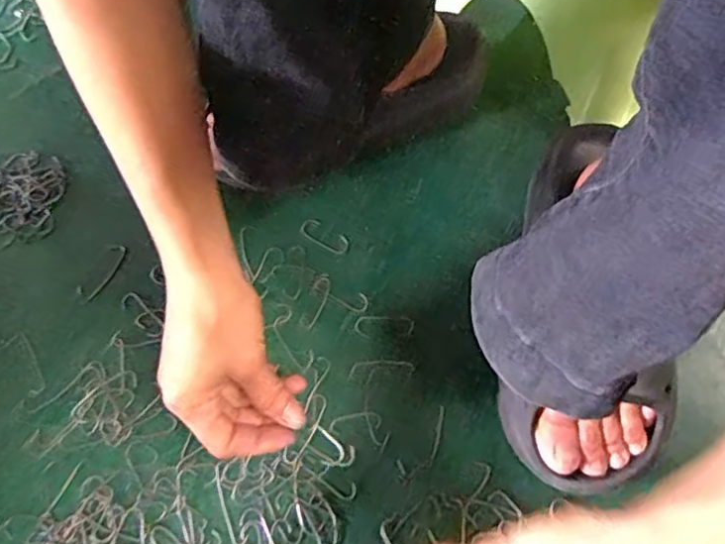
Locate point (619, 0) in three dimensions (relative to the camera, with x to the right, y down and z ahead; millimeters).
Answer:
(171, -181, 401)

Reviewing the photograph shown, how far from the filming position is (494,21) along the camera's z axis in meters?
0.489

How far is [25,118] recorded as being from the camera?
533 mm

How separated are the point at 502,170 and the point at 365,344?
17.8 centimetres

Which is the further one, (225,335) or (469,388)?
(469,388)

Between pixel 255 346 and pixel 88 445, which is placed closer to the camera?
pixel 255 346

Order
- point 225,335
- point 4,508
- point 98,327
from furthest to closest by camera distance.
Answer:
point 98,327, point 4,508, point 225,335

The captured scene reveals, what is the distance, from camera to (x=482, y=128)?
502mm

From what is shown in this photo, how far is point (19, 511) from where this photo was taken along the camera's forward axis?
41.8 cm

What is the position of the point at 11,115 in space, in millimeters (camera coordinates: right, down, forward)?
(-315, -141, 537)

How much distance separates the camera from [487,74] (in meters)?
0.498

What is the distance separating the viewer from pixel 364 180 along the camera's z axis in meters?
0.498

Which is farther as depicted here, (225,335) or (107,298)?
(107,298)

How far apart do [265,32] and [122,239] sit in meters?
0.281

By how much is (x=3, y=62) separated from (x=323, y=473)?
47.2 centimetres

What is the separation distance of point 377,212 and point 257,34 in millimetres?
241

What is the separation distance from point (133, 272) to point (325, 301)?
0.500ft

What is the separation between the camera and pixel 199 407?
1.102ft

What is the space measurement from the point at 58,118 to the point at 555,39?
1.382ft

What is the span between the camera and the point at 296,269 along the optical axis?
477mm

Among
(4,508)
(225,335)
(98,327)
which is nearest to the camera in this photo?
(225,335)

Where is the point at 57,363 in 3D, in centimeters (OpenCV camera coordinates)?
(-22.2, 6.5, 45.5)

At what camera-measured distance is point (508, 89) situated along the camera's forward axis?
49.8 centimetres
